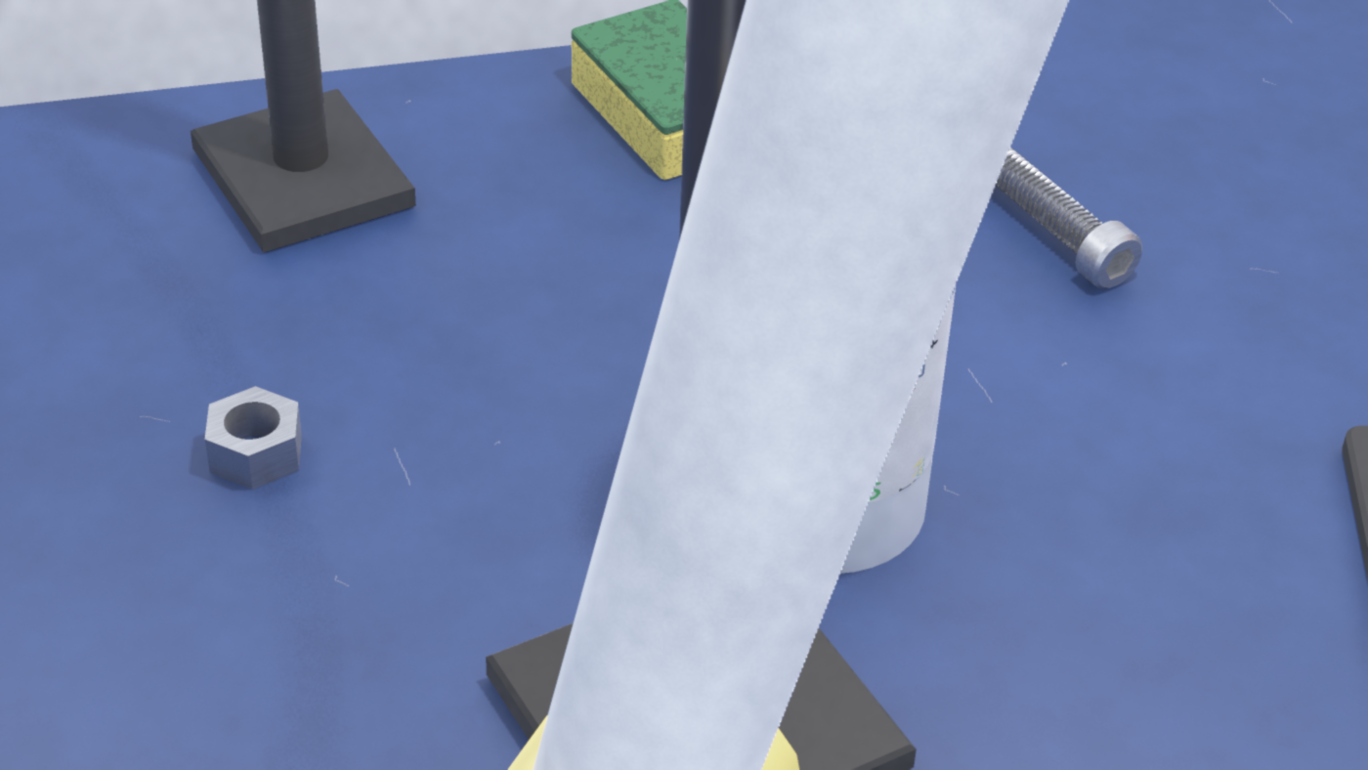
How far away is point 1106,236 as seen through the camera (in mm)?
1142

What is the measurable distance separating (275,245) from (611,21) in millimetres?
224

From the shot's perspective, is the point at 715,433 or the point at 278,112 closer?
the point at 715,433

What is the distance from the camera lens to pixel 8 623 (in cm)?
98.0

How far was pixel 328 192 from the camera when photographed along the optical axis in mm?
1175

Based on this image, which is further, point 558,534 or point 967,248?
point 558,534

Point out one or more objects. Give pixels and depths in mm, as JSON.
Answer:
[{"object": "nut", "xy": [256, 453], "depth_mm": 1030}]

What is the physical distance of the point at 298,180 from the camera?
1182 millimetres

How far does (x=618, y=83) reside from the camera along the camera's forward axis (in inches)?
48.09

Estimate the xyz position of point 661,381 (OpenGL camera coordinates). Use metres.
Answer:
(-0.005, 0.001, -0.544)

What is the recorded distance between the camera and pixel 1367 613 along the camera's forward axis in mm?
1006

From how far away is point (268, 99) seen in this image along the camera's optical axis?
116.7 cm

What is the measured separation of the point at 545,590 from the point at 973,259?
30.1 cm

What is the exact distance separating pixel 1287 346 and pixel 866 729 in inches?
12.97

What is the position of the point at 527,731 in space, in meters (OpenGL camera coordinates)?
(-0.061, -0.135, -0.938)

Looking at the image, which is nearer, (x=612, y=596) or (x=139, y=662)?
(x=612, y=596)

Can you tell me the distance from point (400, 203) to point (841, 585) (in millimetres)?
321

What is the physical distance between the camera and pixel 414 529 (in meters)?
1.027
